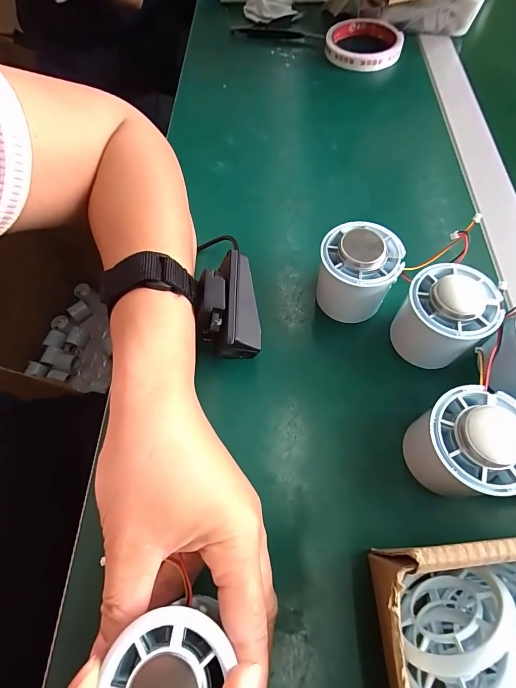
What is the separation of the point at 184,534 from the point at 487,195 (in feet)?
2.783

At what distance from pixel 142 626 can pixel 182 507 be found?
51 mm

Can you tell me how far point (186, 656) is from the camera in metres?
0.144

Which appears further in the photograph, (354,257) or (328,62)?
(328,62)

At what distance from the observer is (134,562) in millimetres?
156

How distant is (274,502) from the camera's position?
22.1cm

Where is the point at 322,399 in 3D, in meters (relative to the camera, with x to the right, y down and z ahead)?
(0.046, 0.040, 0.253)

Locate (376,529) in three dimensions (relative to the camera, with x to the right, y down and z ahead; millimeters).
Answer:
(70, 110, 211)

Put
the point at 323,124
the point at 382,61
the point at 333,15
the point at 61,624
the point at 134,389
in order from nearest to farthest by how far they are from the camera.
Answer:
the point at 134,389
the point at 61,624
the point at 323,124
the point at 382,61
the point at 333,15

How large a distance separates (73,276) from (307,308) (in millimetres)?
1009

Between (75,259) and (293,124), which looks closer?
(293,124)

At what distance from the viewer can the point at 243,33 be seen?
0.465 metres

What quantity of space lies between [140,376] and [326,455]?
0.132 meters

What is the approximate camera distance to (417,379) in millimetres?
253

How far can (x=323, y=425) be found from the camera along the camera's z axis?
0.803 ft

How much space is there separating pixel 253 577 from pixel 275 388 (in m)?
0.122

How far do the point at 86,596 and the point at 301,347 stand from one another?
20.7cm

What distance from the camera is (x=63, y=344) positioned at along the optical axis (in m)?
1.041

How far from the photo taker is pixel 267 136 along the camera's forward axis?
371 mm

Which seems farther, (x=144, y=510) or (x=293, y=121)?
(x=293, y=121)

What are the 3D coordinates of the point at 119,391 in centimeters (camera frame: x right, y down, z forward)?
(-6.8, 2.3, 17.5)

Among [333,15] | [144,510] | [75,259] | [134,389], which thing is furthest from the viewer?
[75,259]

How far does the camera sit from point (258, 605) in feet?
0.511
